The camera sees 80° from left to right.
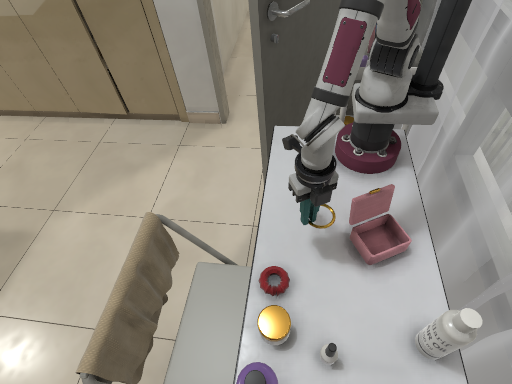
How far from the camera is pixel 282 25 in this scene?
995 mm

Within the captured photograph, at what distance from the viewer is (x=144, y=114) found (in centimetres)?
225.4

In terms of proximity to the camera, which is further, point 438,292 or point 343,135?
point 343,135

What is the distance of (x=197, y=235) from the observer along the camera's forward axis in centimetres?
161.4

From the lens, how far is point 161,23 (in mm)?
1698

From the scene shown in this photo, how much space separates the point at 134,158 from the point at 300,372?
1.822 m

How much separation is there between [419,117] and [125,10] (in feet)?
5.527

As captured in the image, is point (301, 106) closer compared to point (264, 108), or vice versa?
point (264, 108)

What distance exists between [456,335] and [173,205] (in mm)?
1528

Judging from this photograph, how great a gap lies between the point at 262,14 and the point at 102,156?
160.6 centimetres

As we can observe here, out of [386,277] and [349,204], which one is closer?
[386,277]

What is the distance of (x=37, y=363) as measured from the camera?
1.276 metres

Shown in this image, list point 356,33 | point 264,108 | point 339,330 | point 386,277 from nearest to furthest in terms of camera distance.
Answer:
point 356,33
point 339,330
point 386,277
point 264,108

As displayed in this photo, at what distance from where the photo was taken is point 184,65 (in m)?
1.881

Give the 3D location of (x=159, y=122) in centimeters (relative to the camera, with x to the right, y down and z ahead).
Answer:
(-71.9, -51.8, 225.8)

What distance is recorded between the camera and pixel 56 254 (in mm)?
1605

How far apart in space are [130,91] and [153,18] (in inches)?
22.47

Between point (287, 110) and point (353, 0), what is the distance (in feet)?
3.008

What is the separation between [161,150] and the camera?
2.060 m

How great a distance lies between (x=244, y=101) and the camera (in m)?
2.345

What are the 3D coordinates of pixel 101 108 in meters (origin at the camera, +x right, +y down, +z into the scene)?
(-1.140, -0.616, 2.234)

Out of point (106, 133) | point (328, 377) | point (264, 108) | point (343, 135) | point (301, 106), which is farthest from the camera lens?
point (106, 133)

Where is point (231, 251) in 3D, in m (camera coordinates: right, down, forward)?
(-0.124, 0.302, 1.539)
